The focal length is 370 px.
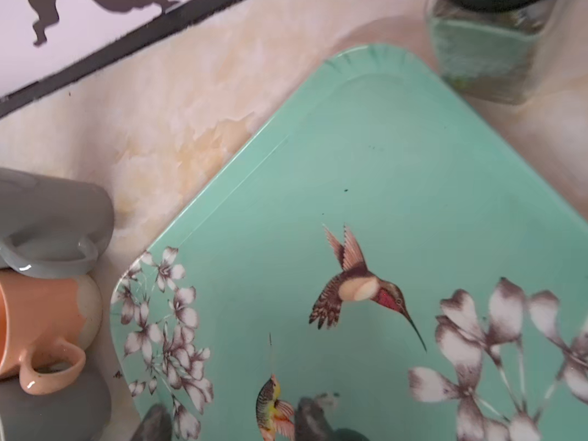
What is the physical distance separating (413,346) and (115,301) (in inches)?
9.41

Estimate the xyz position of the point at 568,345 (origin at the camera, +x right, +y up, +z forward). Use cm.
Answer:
(12.2, -5.3, 19.6)

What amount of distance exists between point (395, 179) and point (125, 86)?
0.27 meters

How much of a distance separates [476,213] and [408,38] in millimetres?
104

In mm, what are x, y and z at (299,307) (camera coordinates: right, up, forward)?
(1, -53, 251)

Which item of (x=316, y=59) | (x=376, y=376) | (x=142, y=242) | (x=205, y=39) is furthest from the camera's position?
(x=142, y=242)

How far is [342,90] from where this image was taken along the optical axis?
245 millimetres

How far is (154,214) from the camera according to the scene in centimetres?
31.8

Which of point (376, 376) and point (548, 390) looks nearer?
point (548, 390)

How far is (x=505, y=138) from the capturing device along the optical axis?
21.3cm

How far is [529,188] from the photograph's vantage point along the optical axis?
0.20 meters

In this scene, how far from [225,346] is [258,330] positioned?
32 mm

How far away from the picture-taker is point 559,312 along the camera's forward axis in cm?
19.8

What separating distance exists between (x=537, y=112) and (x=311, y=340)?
169 mm

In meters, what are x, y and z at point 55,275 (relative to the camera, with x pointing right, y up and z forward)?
(-0.182, -0.040, 0.258)

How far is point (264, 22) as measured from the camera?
0.28 metres

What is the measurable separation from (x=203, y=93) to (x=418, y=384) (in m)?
0.25

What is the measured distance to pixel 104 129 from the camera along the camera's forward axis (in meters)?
0.35

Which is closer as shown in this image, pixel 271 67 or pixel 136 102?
pixel 271 67

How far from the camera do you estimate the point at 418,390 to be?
220 mm

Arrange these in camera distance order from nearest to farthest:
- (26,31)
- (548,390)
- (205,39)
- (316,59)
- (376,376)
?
(548,390), (376,376), (316,59), (205,39), (26,31)

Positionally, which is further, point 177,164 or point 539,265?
point 177,164

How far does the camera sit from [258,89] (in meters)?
0.28
